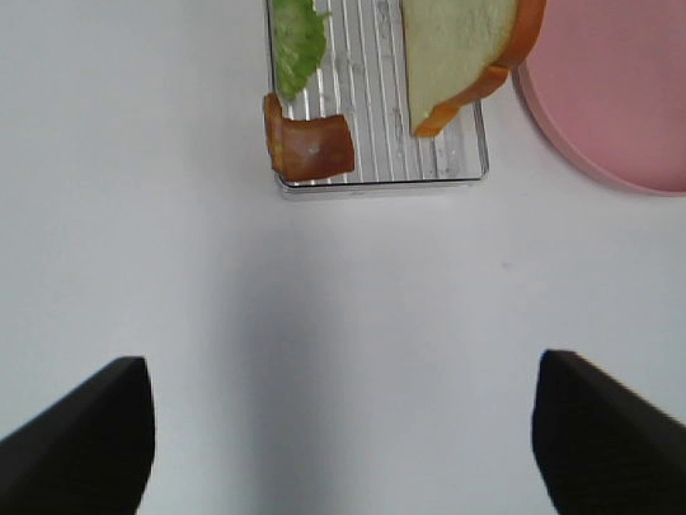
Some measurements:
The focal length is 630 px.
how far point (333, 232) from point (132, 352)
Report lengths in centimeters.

Roughly 14.4 centimeters.

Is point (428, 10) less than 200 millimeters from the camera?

No.

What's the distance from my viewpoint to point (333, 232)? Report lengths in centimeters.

Roughly 41.2 centimeters.

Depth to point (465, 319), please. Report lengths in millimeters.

Roughly 420 millimeters.

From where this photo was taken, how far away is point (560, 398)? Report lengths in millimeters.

Roughly 109 millimeters.

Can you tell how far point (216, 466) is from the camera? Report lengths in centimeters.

Roughly 37.7 centimeters.

